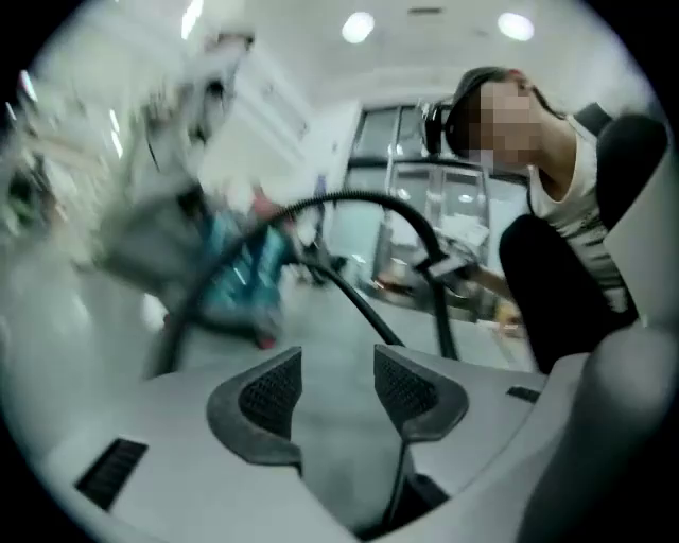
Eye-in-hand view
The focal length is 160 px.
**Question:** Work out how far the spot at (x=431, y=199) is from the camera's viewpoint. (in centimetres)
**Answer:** 232.0 cm.

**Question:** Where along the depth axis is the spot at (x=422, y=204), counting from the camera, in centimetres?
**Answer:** 238.1 cm.

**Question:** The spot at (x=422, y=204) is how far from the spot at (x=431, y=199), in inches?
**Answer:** 6.4 in.

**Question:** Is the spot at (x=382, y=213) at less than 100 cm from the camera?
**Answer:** No.

